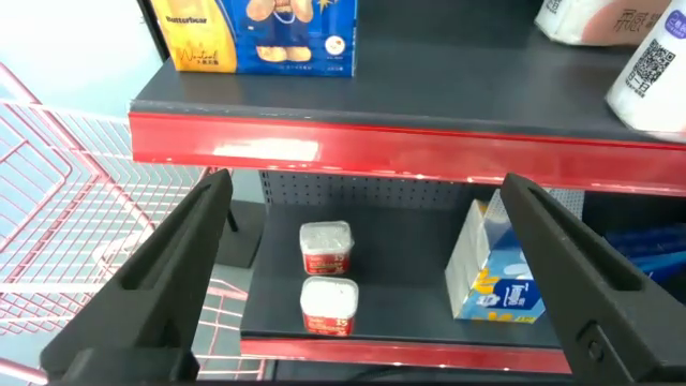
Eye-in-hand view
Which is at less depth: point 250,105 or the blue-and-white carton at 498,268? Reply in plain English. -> Point 250,105, it seems.
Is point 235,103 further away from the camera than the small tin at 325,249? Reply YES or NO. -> NO
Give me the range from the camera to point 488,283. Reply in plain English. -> That's 506 millimetres.
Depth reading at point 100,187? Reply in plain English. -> 799 millimetres, roughly.
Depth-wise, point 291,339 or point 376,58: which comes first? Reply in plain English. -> Point 376,58, by the look of it.
